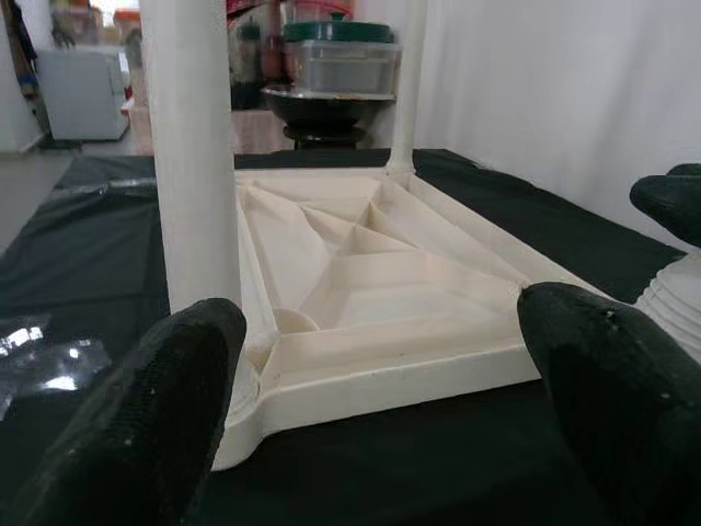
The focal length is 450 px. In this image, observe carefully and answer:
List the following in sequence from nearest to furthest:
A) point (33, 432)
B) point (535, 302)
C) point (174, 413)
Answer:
point (174, 413)
point (535, 302)
point (33, 432)

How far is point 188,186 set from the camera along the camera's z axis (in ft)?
0.573

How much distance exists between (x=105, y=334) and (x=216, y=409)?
0.974 feet

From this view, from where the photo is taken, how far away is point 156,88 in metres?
0.157

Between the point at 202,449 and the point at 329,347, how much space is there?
0.653 feet

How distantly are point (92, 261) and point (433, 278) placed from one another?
1.080 feet

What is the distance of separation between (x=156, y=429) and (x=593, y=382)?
68mm

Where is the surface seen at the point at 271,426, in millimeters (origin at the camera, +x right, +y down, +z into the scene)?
(-47, 91, 248)

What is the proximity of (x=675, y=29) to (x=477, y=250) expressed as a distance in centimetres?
45.9

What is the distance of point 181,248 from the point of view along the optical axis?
184mm

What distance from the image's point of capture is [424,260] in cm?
41.4

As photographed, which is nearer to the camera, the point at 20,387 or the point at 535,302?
the point at 535,302

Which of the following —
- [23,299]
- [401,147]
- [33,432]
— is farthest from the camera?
[401,147]

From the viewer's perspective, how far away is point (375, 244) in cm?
46.0

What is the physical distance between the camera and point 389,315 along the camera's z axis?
35.2cm

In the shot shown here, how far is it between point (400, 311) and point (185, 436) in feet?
0.965

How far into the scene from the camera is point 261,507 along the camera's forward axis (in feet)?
0.704

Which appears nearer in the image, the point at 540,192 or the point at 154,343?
the point at 154,343

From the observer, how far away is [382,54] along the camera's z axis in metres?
1.230

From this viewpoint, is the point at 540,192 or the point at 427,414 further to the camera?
the point at 540,192

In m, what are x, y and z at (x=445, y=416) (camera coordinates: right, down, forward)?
(0.055, 0.096, 0.279)

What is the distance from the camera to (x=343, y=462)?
0.242m

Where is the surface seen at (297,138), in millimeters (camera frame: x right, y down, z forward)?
(-171, -360, 1295)
